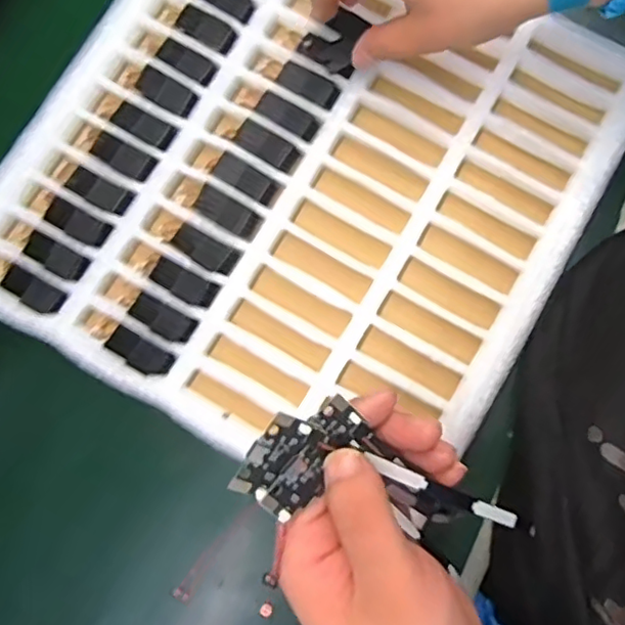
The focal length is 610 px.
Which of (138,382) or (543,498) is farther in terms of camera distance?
(138,382)

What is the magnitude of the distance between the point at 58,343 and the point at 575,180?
13.20 inches

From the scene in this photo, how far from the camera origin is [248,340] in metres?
0.394

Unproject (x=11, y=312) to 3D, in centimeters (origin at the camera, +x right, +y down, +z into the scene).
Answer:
(-18.3, -0.2, 40.3)

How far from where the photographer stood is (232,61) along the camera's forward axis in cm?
39.9

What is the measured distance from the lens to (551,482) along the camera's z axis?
33.9 cm

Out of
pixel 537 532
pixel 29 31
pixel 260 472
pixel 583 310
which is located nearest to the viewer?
pixel 260 472

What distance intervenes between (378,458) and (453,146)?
21.0 centimetres

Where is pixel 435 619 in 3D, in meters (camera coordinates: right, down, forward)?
(0.048, 0.116, 0.240)

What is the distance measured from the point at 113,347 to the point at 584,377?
28.8 cm

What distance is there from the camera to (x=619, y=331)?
1.111ft

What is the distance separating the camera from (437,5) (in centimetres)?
28.5

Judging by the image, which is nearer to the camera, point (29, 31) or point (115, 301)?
point (115, 301)

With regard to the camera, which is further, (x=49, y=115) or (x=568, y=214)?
(x=49, y=115)

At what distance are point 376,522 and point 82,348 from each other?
236 millimetres

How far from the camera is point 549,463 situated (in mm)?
345

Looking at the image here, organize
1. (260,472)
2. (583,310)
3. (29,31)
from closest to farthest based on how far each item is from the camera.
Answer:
(260,472)
(583,310)
(29,31)

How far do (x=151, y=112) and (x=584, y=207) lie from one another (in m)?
0.285

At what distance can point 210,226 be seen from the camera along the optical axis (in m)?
0.392

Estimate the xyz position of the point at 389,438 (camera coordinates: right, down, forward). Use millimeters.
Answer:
(34, 54, 267)

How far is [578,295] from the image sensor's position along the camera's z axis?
0.400 metres

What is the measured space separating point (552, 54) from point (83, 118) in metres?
0.314

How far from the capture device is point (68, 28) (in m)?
0.706
